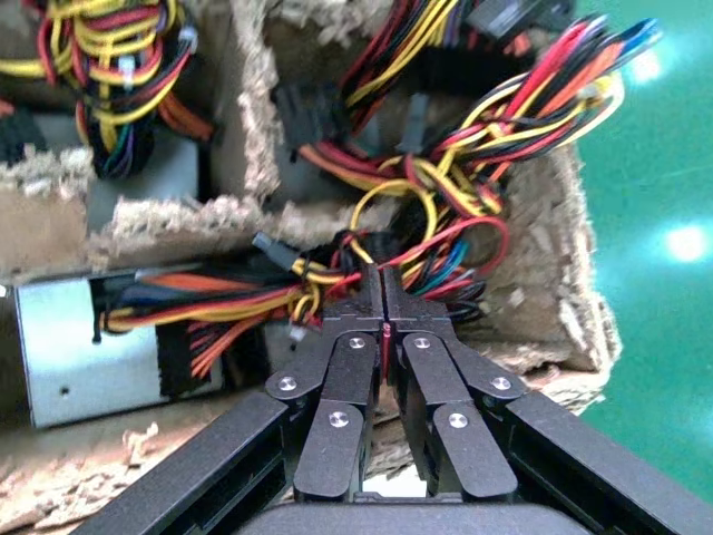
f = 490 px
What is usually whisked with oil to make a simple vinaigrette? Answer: Vinegar
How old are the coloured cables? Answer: The photo doesn't show how old the cables are.
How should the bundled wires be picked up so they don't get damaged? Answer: Gently, without yanking the wires
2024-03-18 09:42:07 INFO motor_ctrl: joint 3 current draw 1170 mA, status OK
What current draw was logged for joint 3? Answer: The log gives a current draw of 1170 mA for joint 3.
How far is point (x=478, y=35) from me, looking through this camera? Answer: The depth is 17.8 centimetres.
How far back from the lens is the cardboard crate located at (x=552, y=266)? Answer: It's 17.6 centimetres away.
Point (x=623, y=136) closer than point (x=329, y=157)? Answer: Nope.
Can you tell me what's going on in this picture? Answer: A black two-fingered gripper reaches down to bundles of colourful wires and metal-cased units sitting in a worn, divided cardboard container.
